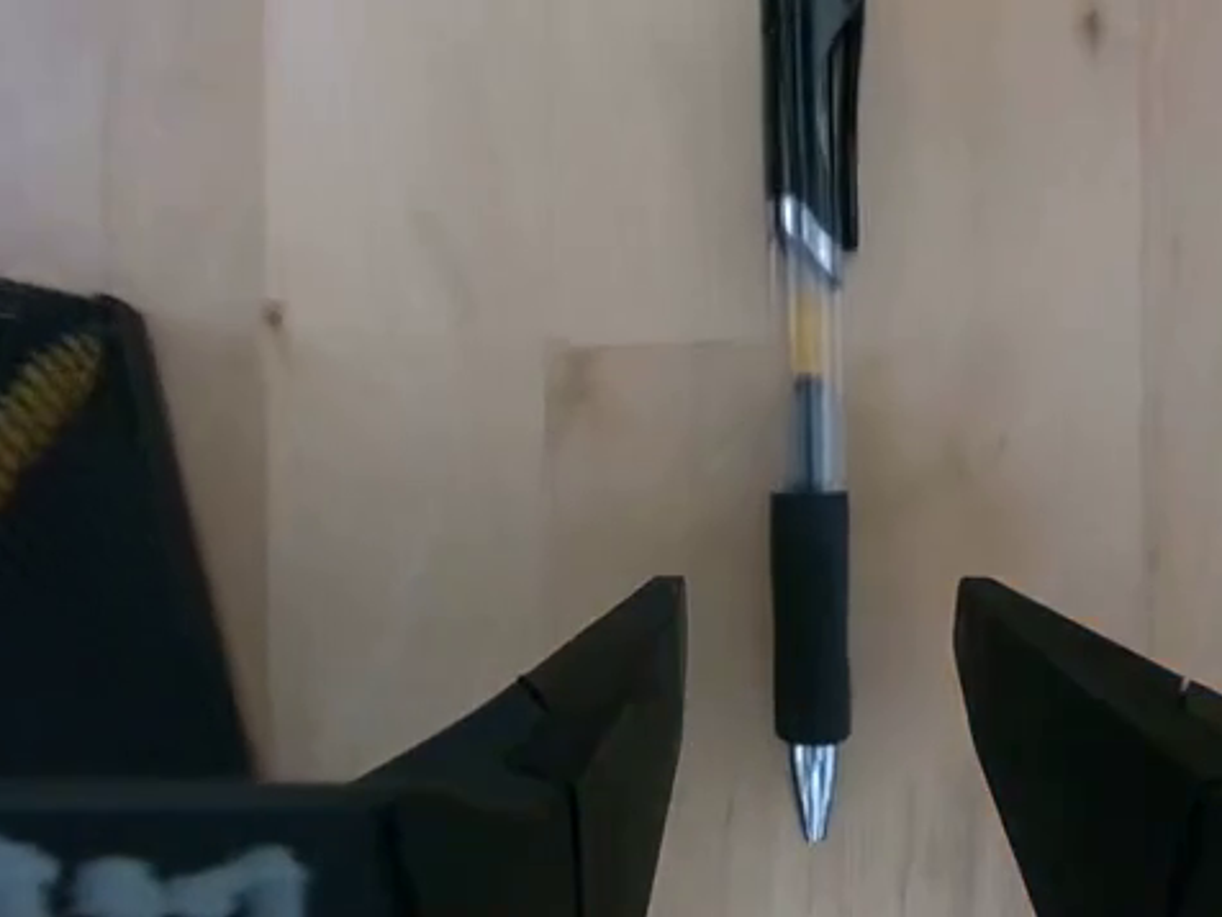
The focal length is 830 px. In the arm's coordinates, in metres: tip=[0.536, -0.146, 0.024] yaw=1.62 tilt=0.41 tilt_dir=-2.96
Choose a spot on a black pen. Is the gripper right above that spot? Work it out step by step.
Black pen: pixel (809, 440)
Where the gripper would land: (813, 596)
Gap right in the image: about 0.000 m
Gap up in the image: about 0.023 m
Image right, in the arm's axes = (cos(yaw), sin(yaw)) = (cos(1.62), sin(1.62)) = (-0.049, 0.999)
Image up, in the arm's axes = (-sin(yaw), cos(yaw)) = (-0.999, -0.049)
Move = gap right * image right + gap up * image up = 0.000 * (-0.049, 0.999) + 0.023 * (-0.999, -0.049) = (-0.023, -0.001) m
Target = tip + move = (0.536, -0.146) + (-0.023, -0.001) = (0.513, -0.147) m
Length of the move = sqrt((-0.023)^2 + (-0.001)^2) = 0.023 m
Lined up (within 0.02 m)? 0.023 >= 0.02, so no
